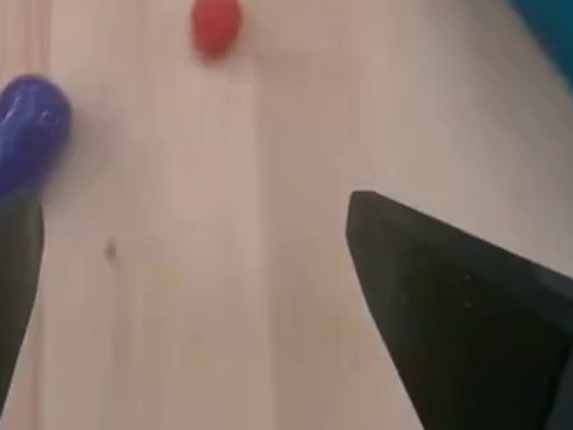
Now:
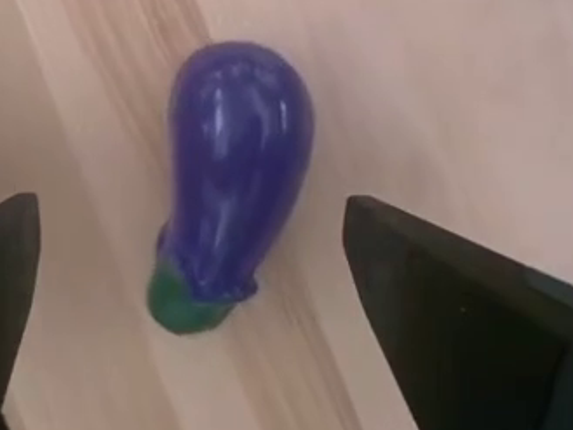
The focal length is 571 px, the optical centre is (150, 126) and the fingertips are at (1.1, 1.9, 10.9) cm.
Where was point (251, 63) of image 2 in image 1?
[39, 87]
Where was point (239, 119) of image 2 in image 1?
[23, 113]
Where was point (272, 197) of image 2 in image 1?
[35, 161]
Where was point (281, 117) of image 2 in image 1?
[41, 117]
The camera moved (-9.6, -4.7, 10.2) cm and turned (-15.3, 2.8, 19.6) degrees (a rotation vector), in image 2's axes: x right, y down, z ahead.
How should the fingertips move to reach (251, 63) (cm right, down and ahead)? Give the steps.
Match in image 1: (39, 87)
Lens distortion: small
Corrected for the turn = (39, 87) rotated by (15.3, -2.8, -19.6) degrees = (-30, -23)
Disparity in x = -30 - 251 = -281 px
Pixels from centre = -30 - 150 = -180 px
Depth = (focal length * move right - pixels from centre * move ahead) / disparity = (571 * (-9.6) - (-180) * 10.2) / (-281) = (-5481.6 - (-1836)) / (-281) = -3645.6 / (-281) = 13.0 cm
Right of the camera = (x - centre x) * depth / focal length = (251 - 150) * 13.0 / 571 = 2.3 cm
Down from the camera = (y - centre y) * depth / focal length = (63 - 126) * 13.0 / 571 = -1.4 cm
Offset = (right, down, depth) - fingertips = (2.3, -1.4, 13.0) - (1.1, 1.9, 10.9) = (1.2, -3.3, 2.1) cm
Between the fingers? no
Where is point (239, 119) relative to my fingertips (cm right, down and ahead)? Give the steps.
Match in image 1: (23, 113)
Lens distortion: small
Corrected for the turn = (23, 113) rotated by (15.3, -2.8, -19.6) degrees = (-34, 9)
Disparity in x = -34 - 239 = -273 px
Pixels from centre = -34 - 150 = -184 px
Depth = (focal length * move right - pixels from centre * move ahead) / disparity = (571 * (-9.6) - (-184) * 10.2) / (-273) = (-5481.6 - (-1876.8)) / (-273) = -3604.8 / (-273) = 13.2 cm
Right of the camera = (x - centre x) * depth / focal length = (239 - 150) * 13.2 / 571 = 2.1 cm
Down from the camera = (y - centre y) * depth / focal length = (119 - 126) * 13.2 / 571 = -0.2 cm
Offset = (right, down, depth) - fingertips = (2.1, -0.2, 13.2) - (1.1, 1.9, 10.9) = (1.0, -2.1, 2.3) cm
Between the fingers? no
